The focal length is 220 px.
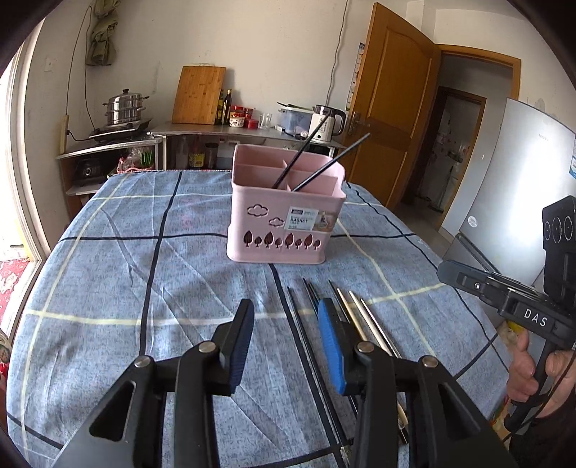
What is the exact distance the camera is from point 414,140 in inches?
58.86

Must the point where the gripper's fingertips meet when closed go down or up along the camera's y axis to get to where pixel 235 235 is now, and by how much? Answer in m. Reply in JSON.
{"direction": "up", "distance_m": 0.050}

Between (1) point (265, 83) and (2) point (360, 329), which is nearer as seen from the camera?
(2) point (360, 329)

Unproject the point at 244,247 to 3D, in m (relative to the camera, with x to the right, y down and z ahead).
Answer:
(-0.054, 0.000, 0.298)

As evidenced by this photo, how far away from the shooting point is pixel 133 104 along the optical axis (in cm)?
85.7

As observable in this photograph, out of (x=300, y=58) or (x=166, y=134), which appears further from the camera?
(x=300, y=58)

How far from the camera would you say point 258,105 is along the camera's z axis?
136.5 centimetres

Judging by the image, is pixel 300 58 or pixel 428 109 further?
pixel 428 109

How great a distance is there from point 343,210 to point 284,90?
1366mm

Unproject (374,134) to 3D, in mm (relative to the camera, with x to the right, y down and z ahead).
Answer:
(660, -830, 1382)

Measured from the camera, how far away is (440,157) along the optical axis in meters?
2.800

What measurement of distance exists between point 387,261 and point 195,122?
147.2 centimetres

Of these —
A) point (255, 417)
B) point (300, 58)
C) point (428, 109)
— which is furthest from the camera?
point (428, 109)

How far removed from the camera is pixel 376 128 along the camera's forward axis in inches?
53.15

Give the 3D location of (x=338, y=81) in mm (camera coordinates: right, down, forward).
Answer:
(429, -1332, 1371)

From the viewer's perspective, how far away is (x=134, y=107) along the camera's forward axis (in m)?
0.866

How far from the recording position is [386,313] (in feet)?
0.882

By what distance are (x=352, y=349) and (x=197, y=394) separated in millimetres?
59

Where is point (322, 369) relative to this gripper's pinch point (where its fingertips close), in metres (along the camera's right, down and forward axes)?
(0.038, 0.087, 0.066)

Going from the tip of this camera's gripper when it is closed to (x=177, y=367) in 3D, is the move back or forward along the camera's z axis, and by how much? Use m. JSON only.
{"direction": "back", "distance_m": 0.064}

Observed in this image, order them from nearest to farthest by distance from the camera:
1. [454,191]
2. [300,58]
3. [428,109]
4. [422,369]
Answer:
1. [422,369]
2. [300,58]
3. [428,109]
4. [454,191]

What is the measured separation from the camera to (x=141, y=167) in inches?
38.83

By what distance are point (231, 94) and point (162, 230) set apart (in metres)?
1.426

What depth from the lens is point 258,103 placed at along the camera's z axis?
4.447ft

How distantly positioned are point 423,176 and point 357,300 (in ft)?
11.804

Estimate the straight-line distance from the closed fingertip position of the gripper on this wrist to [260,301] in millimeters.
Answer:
129

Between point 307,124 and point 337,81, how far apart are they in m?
0.571
